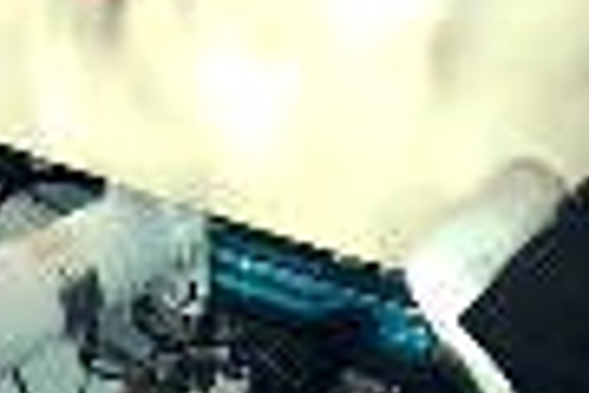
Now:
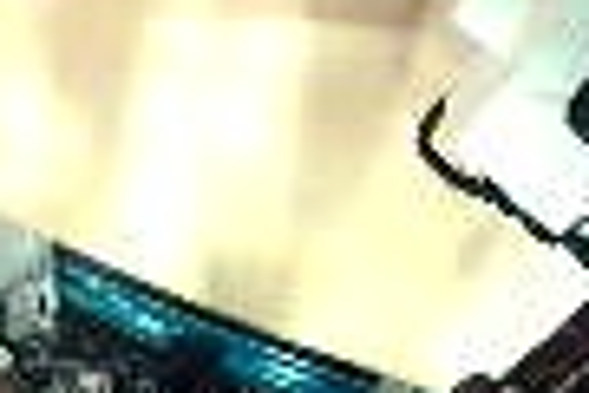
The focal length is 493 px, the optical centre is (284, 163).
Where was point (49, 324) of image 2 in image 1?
[197, 313]
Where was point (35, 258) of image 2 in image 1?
[187, 244]
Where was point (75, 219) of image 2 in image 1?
[235, 193]
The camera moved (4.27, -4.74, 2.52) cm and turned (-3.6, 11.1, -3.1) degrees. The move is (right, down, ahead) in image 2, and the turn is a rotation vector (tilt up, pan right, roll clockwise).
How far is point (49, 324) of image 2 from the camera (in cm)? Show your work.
Same point in image 1: (197, 313)
Lens distortion: too large to triangulate
Depth by eye ≈ 48.6 cm
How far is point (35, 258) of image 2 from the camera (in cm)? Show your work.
Same point in image 1: (187, 244)
Lens distortion: too large to triangulate
Depth by eye ≈ 43.9 cm
